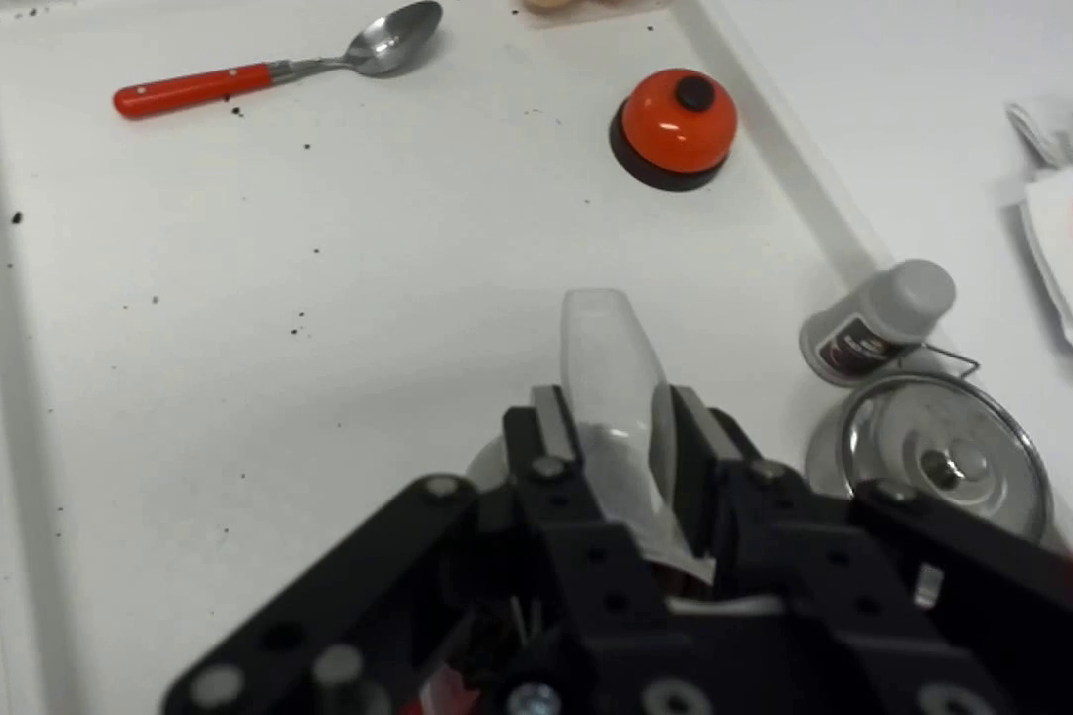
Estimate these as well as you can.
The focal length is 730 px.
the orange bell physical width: 0.065 m
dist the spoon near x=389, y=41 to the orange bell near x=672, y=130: 0.171 m
